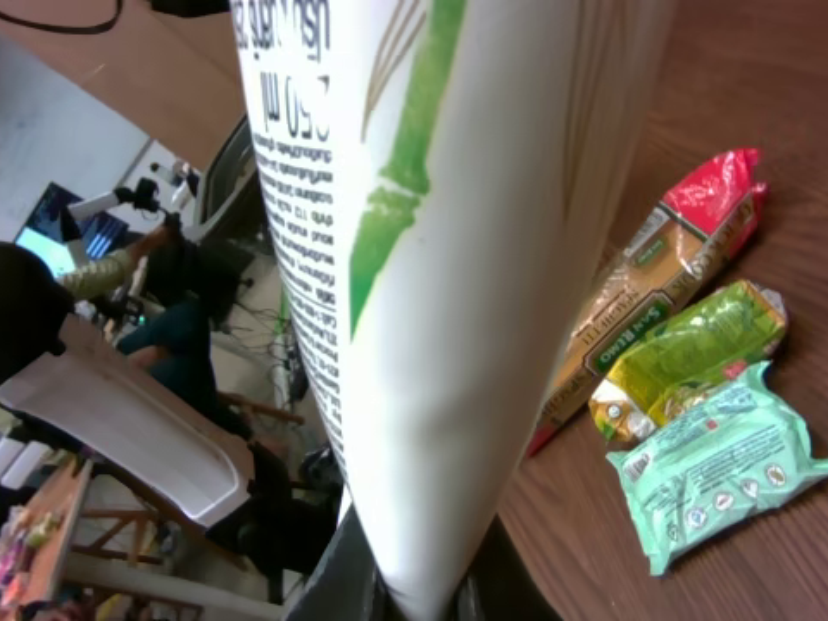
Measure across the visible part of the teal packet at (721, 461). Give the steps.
Physical size ≈ 11.8 cm
Edge pixels: (632, 514), (799, 416)
Size in pixels = √((799 - 632)² + (514 - 416)²) = 194 px
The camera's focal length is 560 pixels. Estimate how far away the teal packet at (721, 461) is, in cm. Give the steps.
Distance = focal length · physical size / size in pixels = 560 · 11.8 / 194 = 34.1 cm
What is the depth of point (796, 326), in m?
0.37
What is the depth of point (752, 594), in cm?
31.7
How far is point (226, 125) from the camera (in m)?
0.85
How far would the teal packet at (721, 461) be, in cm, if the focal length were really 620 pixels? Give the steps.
Distance = focal length · physical size / size in pixels = 620 · 11.8 / 194 = 37.7 cm
